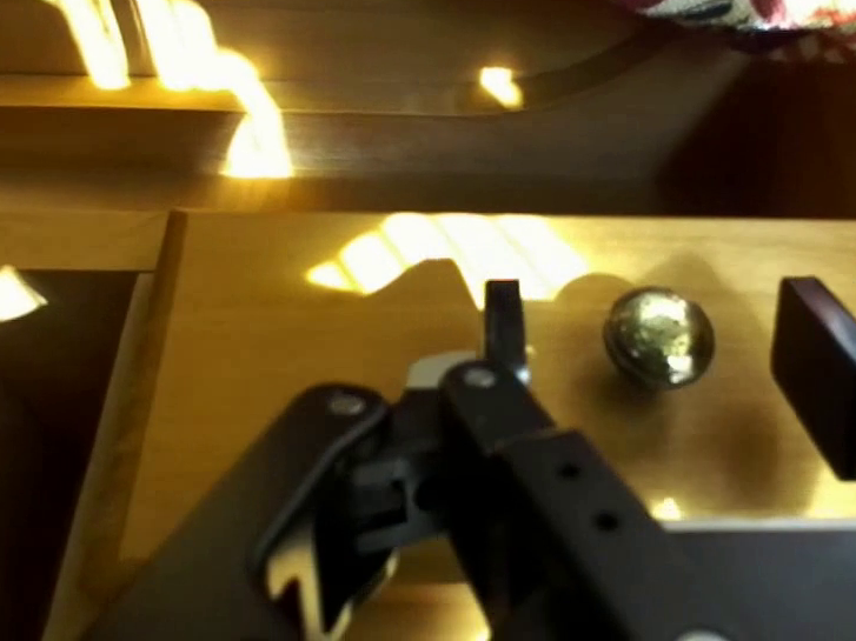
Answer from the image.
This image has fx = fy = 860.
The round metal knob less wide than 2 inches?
Yes

